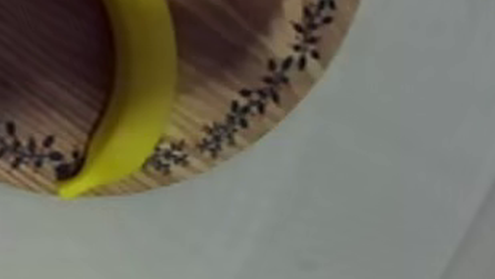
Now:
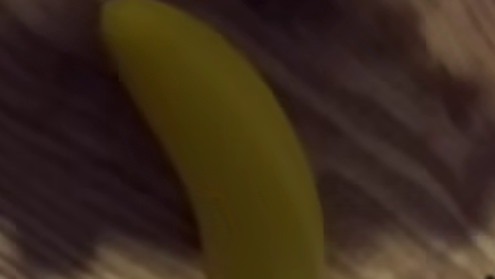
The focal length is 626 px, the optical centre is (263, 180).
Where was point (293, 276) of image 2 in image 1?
[158, 31]
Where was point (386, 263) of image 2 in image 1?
[211, 54]
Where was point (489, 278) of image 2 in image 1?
[270, 60]
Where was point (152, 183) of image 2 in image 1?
[83, 10]
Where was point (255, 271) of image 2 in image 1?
[140, 30]
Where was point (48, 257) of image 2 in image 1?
[27, 57]
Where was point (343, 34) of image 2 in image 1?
out of view
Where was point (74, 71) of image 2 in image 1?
out of view
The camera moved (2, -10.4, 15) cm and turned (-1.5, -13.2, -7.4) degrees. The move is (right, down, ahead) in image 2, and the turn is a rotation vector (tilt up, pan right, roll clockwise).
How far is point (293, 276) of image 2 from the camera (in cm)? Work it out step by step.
Match in image 1: (158, 31)
Lens distortion: small
Without the rotation = (158, 31) rotated by (1.5, 13.2, 7.4) degrees = (324, 12)
Shift in y = 12 - 276 = -264 px
Pixels from centre = 12 - 180 = -168 px
Depth = (focal length × move down - pixels from centre × move ahead) / shift = (626 × (-10.4) - (-168) × 15) / (-264) = (-6510.4 - (-2520)) / (-264) = -3990.4 / (-264) = 15.1 cm
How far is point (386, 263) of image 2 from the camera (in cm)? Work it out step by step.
Match in image 1: (211, 54)
Lens distortion: small
Without the rotation = (211, 54) rotated by (1.5, 13.2, 7.4) degrees = (374, 39)
Shift in y = 39 - 263 = -224 px
Pixels from centre = 39 - 180 = -141 px
Depth = (focal length × move down - pixels from centre × move ahead) / shift = (626 × (-10.4) - (-141) × 15) / (-224) = (-6510.4 - (-2115)) / (-224) = -4395.4 / (-224) = 19.6 cm
